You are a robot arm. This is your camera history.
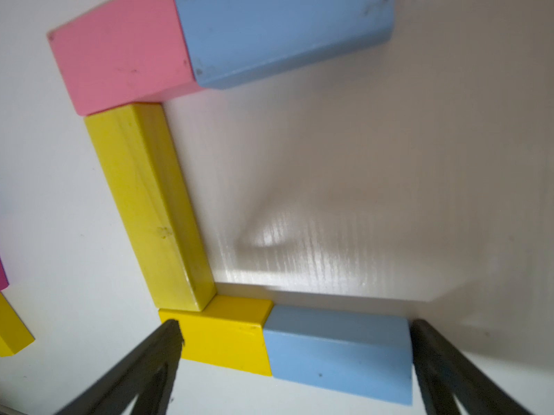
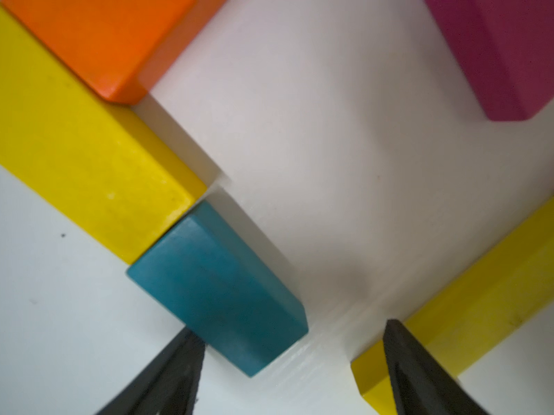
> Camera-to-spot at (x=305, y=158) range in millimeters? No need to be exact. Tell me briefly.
Its depth is about 83 millimetres.
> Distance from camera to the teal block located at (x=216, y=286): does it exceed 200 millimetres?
no
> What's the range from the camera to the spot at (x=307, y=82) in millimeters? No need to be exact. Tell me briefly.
Roughly 76 millimetres.
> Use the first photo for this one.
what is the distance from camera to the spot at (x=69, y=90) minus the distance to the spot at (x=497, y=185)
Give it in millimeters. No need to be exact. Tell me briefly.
I'd say 25 millimetres.
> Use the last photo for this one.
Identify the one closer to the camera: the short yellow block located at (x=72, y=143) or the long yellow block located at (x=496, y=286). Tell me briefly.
I'd say the short yellow block.
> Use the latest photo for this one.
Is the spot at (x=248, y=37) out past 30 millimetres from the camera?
yes
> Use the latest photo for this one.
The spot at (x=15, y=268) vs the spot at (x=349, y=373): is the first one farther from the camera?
no
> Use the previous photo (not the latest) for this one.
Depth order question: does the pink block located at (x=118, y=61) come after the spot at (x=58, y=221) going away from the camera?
no
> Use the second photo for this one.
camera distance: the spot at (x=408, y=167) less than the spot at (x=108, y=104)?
no
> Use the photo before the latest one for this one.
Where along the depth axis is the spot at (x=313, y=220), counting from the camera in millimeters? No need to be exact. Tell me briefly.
The camera is 95 millimetres from the spot at (x=313, y=220).
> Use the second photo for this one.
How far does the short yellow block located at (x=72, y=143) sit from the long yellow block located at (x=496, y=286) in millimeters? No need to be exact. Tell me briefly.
approx 156 millimetres
